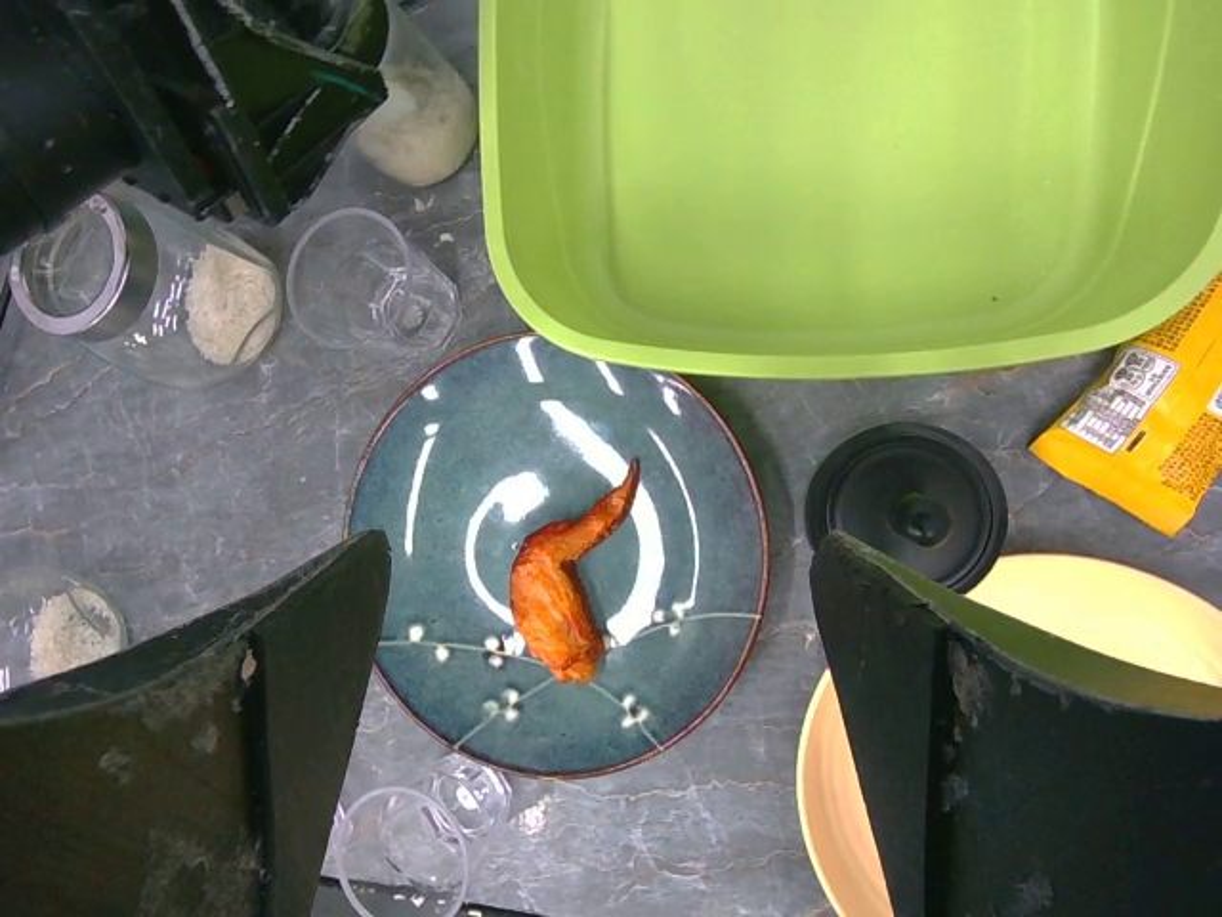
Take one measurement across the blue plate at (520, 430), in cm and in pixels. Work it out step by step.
Physical size ≈ 20.9 cm
Opposite edges: (517, 337), (608, 771)
Apparent size = √((608 - 517)² + (771 - 337)²) = 443 px
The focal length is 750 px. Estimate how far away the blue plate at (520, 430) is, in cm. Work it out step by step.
Depth = focal length · physical size / apparent size = 750 · 20.9 / 443 = 35.4 cm
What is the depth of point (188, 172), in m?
0.25
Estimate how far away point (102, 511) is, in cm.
45.2
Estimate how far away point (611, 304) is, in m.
0.37
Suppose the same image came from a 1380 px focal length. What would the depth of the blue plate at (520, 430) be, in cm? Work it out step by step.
Depth = focal length · physical size / apparent size = 1380 · 20.9 / 443 = 65.1 cm
